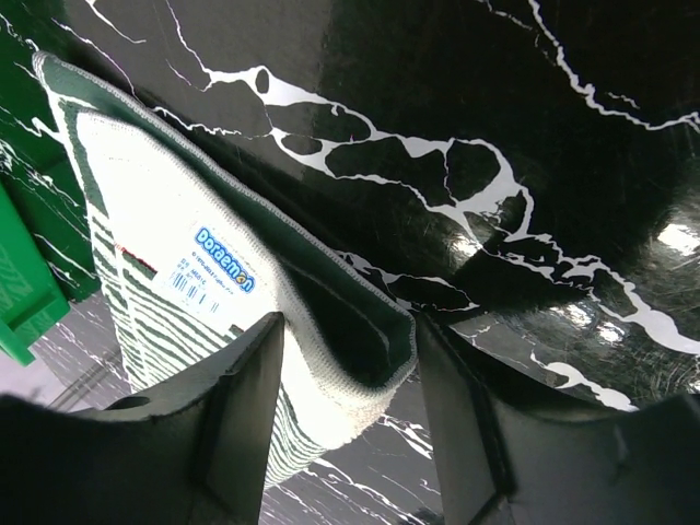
Where should a text box go to avoid covering the zebra-striped towel near [198, 256], left or right?
1) left
2) right
2
Suppose a fan blew on the green tray near [33, 301] from the side that faces the centre of the picture. Which way would it get pushed, right or left?
1) right
2) left
2
